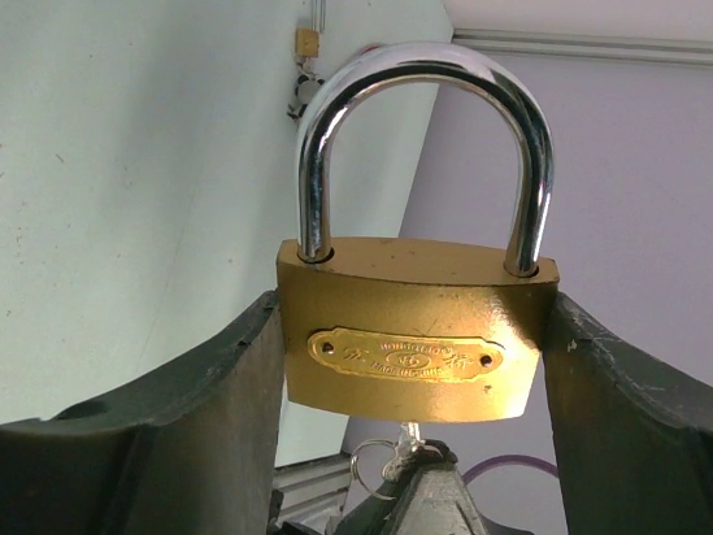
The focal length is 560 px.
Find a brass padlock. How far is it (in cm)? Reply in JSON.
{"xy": [416, 314], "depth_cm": 13.0}
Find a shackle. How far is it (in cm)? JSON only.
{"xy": [404, 62], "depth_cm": 10.4}
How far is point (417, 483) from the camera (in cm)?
17.5
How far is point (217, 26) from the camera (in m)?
0.46
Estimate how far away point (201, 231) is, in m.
0.49
